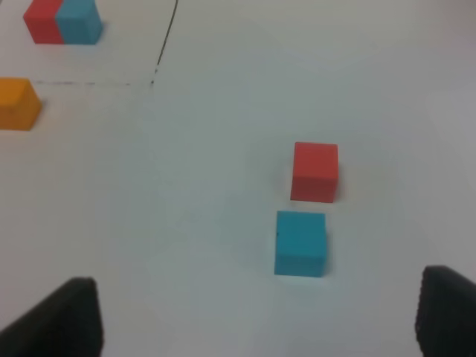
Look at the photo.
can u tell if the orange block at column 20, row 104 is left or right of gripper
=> left
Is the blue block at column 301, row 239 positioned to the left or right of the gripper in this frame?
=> right
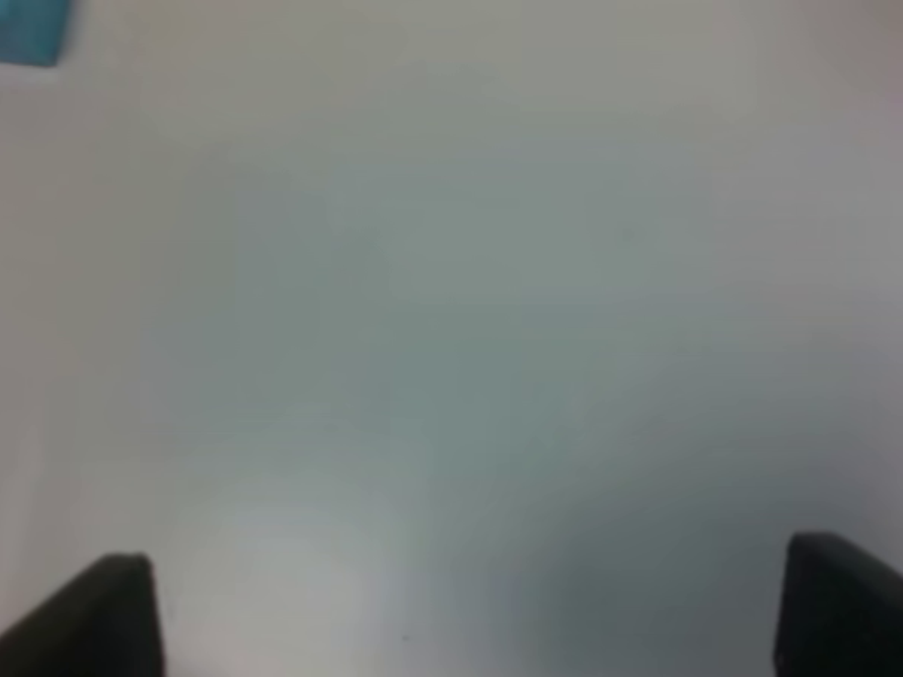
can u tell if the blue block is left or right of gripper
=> left
